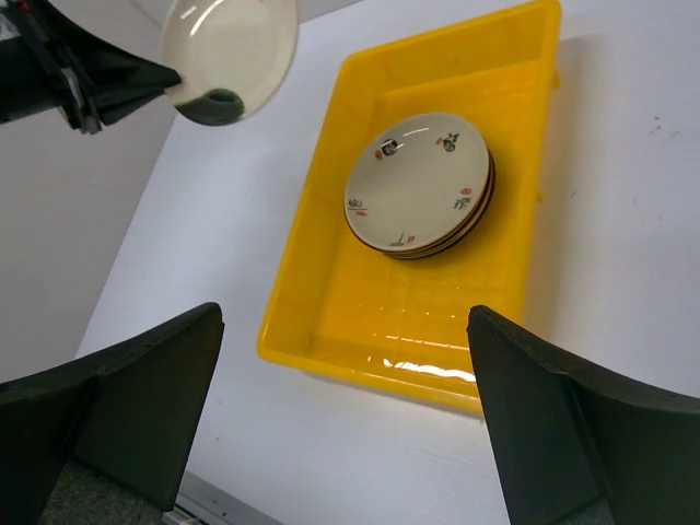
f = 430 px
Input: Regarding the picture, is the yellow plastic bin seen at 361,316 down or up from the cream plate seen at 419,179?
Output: down
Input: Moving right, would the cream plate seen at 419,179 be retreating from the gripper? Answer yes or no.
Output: yes
